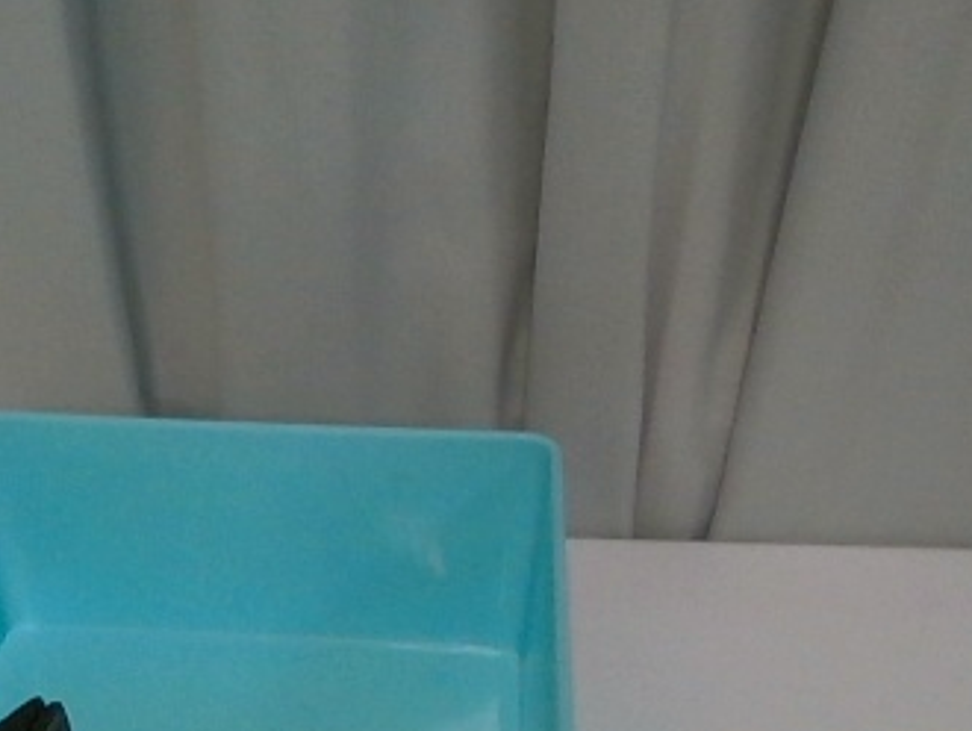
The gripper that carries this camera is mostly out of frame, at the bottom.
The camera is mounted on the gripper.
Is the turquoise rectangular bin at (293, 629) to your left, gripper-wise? Yes
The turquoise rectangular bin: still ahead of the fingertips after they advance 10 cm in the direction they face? Yes
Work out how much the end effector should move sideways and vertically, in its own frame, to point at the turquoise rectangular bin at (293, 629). Left by 6.2 cm, down by 24.0 cm
